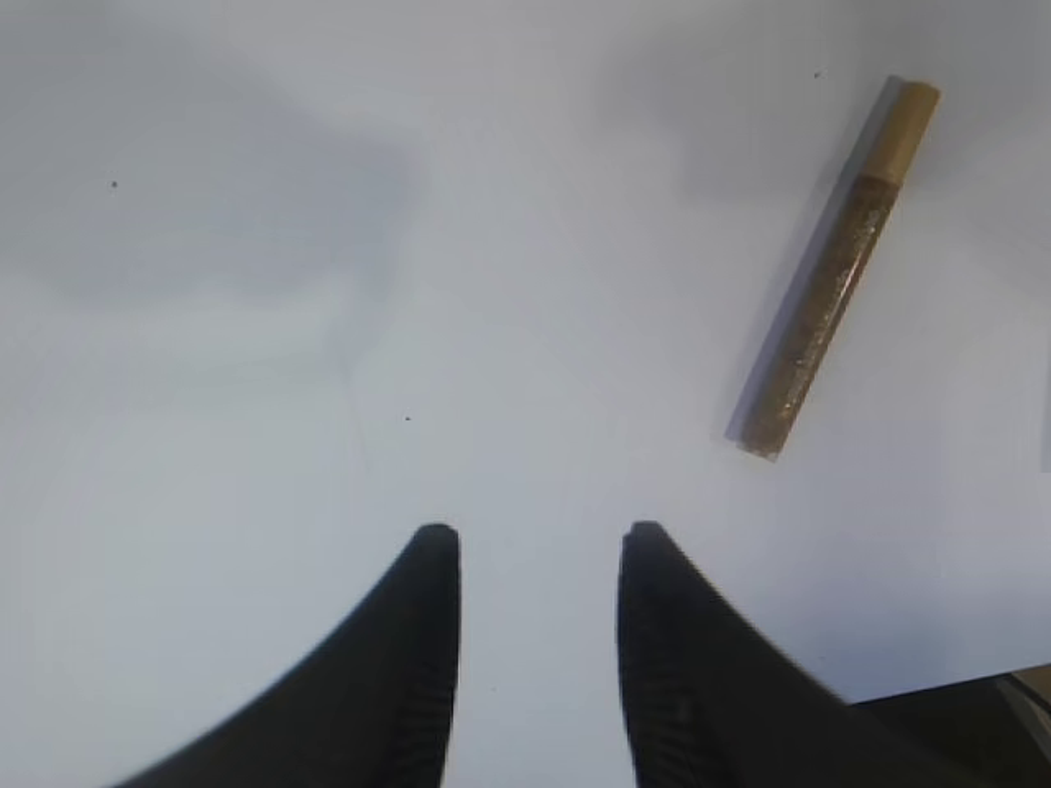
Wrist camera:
- the gold glue stick_width (cm): 1.4
- the gold glue stick real-world length (cm): 13.0
